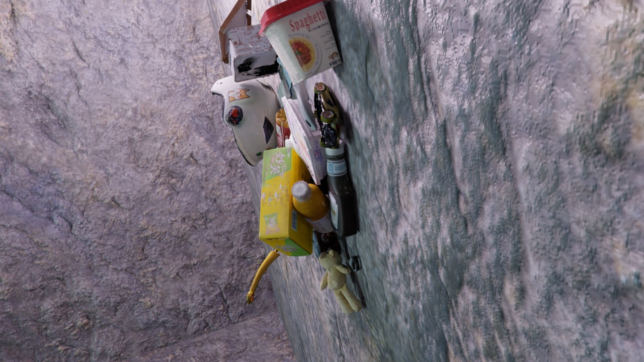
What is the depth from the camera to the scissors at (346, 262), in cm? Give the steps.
Opposite edges: (340, 237), (357, 294)
Physical span across the line of sight ≈ 13.8 cm
Span in pixels = √((357 - 340)² + (294 - 237)²) = 59 px
Focal length ≈ 460 px
Depth = focal length · physical span / span in pixels = 460 · 13.8 / 59 = 107.6 cm
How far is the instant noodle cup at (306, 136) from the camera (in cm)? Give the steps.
Opposite edges: (281, 98), (321, 183)
Physical span across the line of sight ≈ 19.6 cm
Span in pixels = √((321 - 281)² + (183 - 98)²) = 94 px
Depth = focal length · physical span / span in pixels = 460 · 19.6 / 94 = 95.9 cm
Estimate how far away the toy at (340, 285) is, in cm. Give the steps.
Opposite edges: (326, 251), (347, 314)
Physical span across the line of sight ≈ 15.1 cm
Span in pixels = √((347 - 326)² + (314 - 251)²) = 66 px
Depth = focal length · physical span / span in pixels = 460 · 15.1 / 66 = 105.2 cm
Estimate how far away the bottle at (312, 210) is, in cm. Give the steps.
Opposite edges: (292, 186), (333, 231)
Physical span across the line of sight ≈ 12.9 cm
Span in pixels = √((333 - 292)² + (231 - 186)²) = 61 px
Depth = focal length · physical span / span in pixels = 460 · 12.9 / 61 = 97.3 cm
